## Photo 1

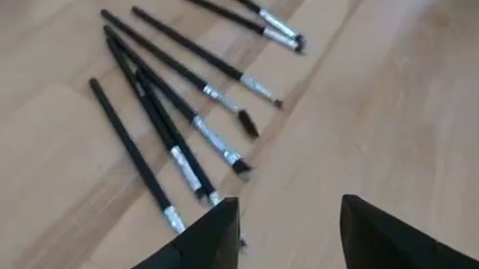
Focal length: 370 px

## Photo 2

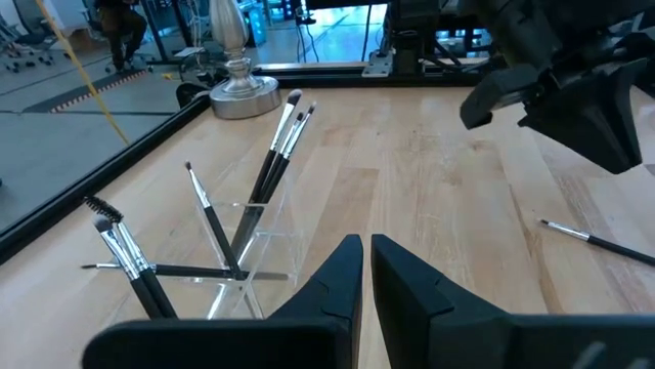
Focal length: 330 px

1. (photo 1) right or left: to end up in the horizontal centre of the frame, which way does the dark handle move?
Right.
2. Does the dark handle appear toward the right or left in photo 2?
Right.
